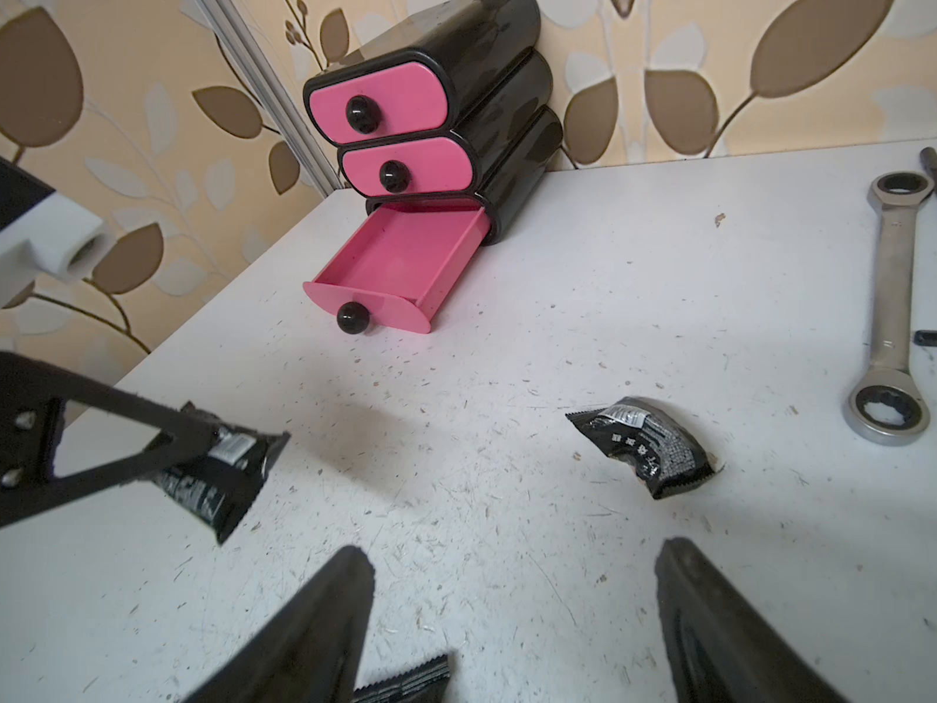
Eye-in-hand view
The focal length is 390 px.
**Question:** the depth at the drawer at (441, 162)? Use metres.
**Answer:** about 0.389 metres

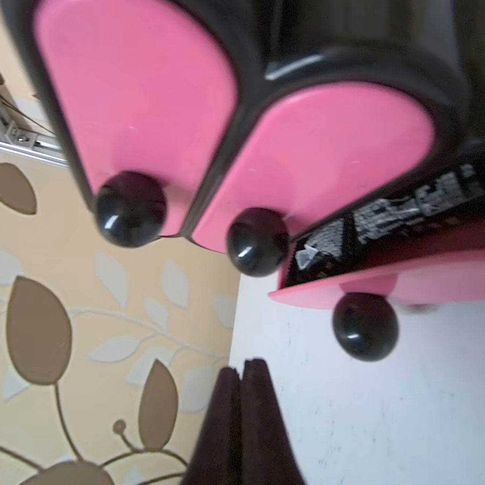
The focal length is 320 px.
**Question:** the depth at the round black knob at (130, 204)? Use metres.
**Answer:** about 0.122 metres

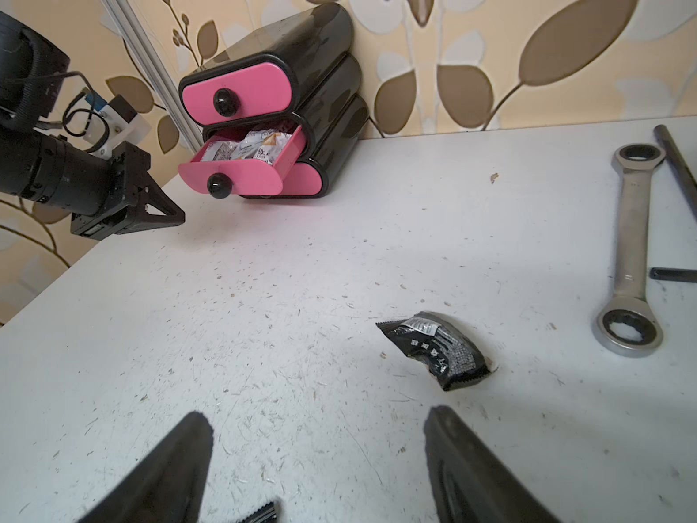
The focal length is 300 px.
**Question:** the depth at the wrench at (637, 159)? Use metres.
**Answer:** about 0.299 metres

